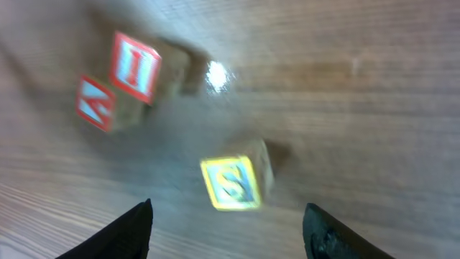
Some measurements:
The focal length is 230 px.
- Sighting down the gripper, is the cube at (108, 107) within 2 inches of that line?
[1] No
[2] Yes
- 1
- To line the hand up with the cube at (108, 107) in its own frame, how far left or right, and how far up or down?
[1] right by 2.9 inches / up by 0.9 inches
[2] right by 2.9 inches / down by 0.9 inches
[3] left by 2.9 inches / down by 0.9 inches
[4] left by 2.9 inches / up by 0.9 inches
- 4
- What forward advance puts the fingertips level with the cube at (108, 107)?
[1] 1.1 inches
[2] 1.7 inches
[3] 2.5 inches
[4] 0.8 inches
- 3
